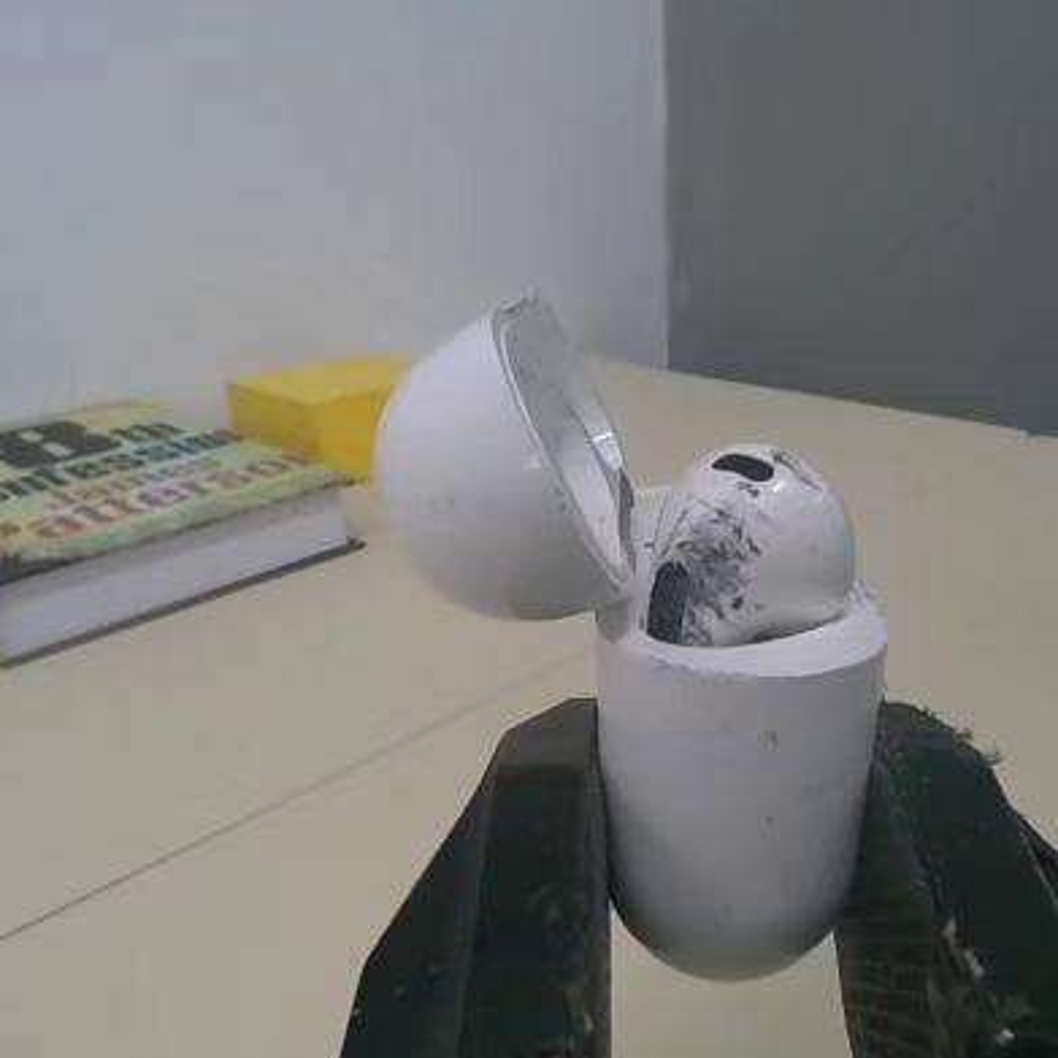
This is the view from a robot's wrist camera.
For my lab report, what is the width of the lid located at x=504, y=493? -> Around 1.7 cm, I'd say.
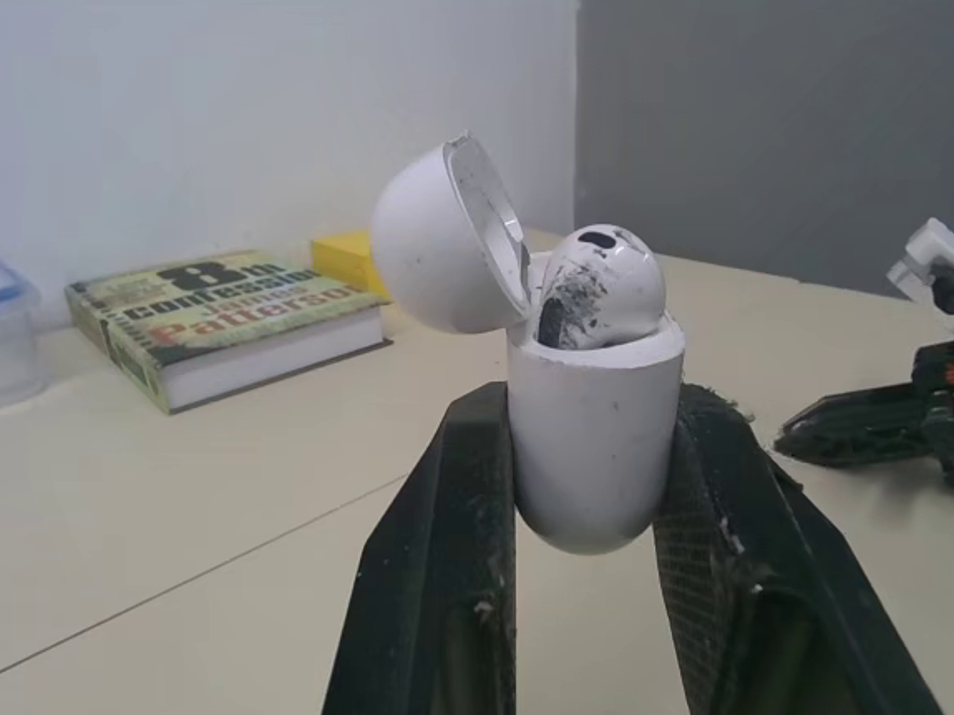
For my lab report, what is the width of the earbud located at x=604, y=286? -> Around 1.4 cm, I'd say.
